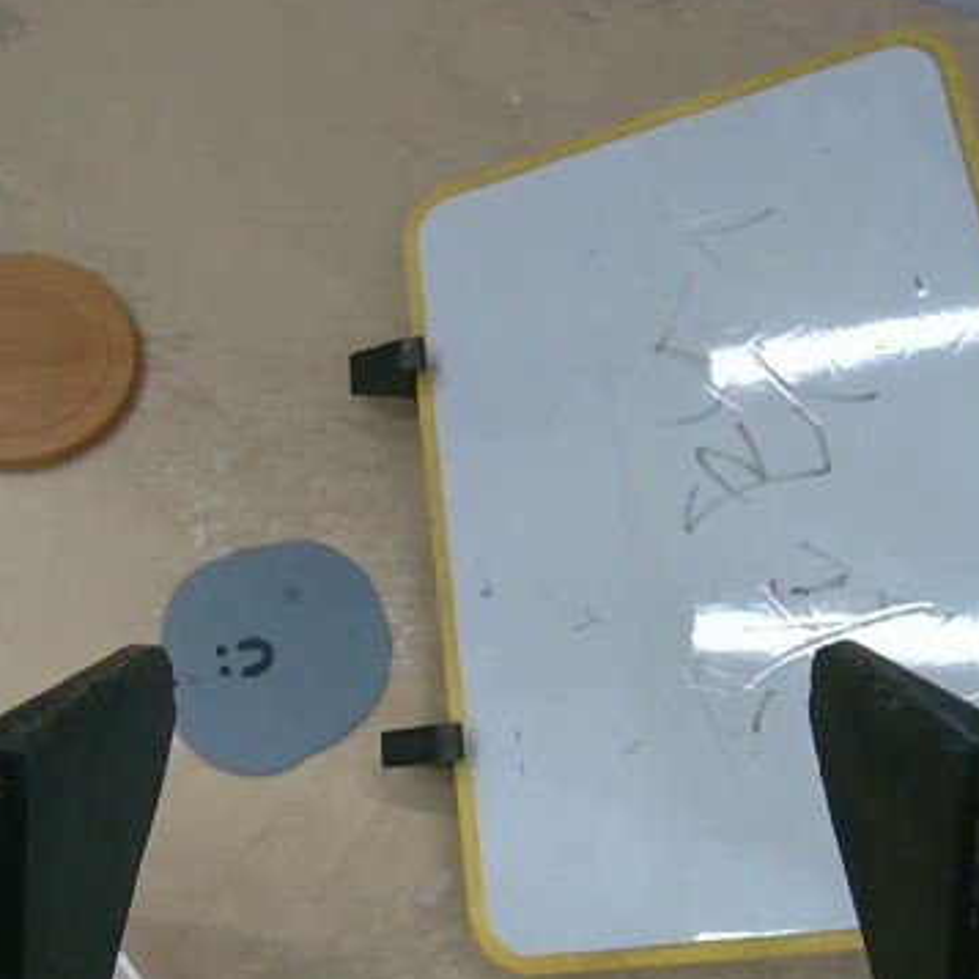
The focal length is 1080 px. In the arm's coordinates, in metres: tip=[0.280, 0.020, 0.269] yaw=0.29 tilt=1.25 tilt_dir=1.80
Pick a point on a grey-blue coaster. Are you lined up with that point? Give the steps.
Grey-blue coaster: pixel (275, 632)
Going straight down, the gripper lands at: (369, 836)
Offset right in the image ≈ -0.038 m
Offset up in the image ≈ 0.073 m
Image right, in the arm's axes = (cos(yaw), sin(yaw)) = (cos(0.29), sin(0.29)) = (0.958, 0.286)
Image up, in the arm's axes = (-sin(yaw), cos(yaw)) = (-0.286, 0.958)
Move = offset right × image right + offset up × image up = -0.038 × (0.958, 0.286) + 0.073 × (-0.286, 0.958) = (-0.057, 0.059) m
New position = tip + move = (0.280, 0.020) + (-0.057, 0.059) = (0.223, 0.079) m
Length of the move = √((-0.057)² + 0.059²) = 0.082 m
Lined up (within 0.02 m)? 0.082 ≥ 0.02, so no
